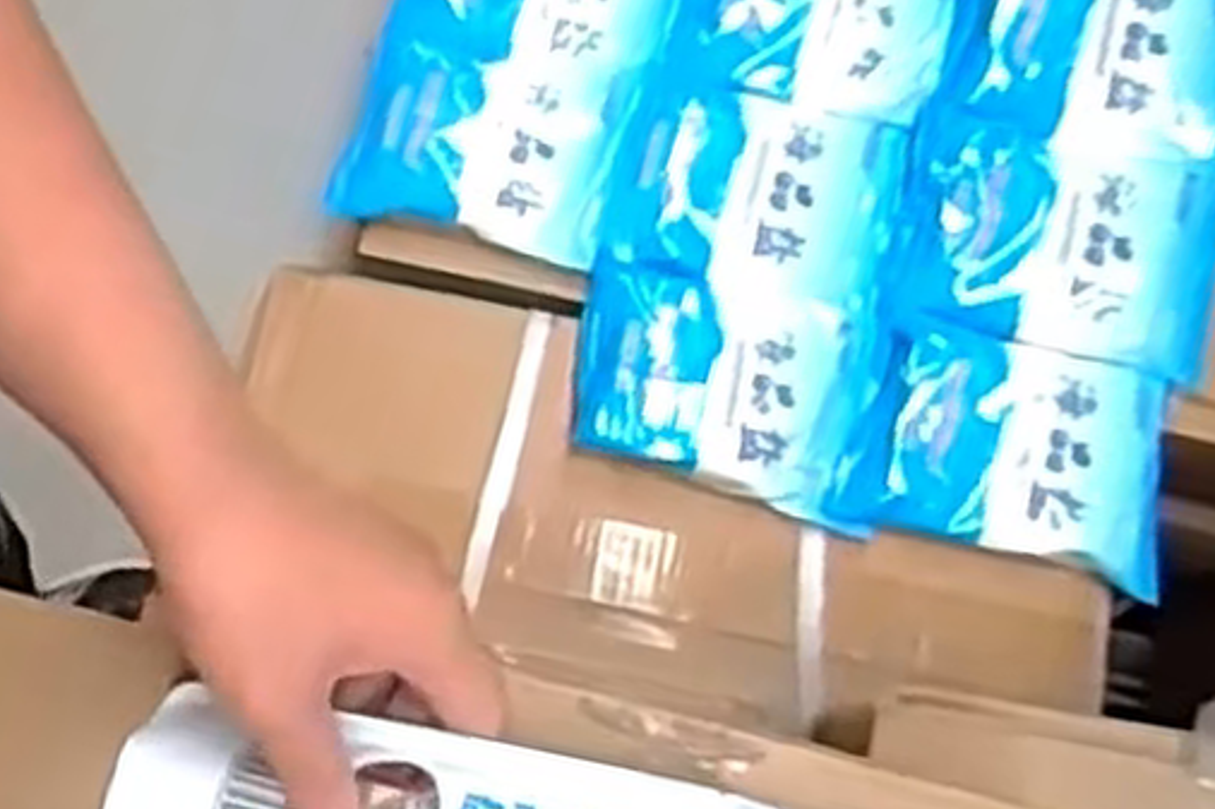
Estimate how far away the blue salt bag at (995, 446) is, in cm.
90.3
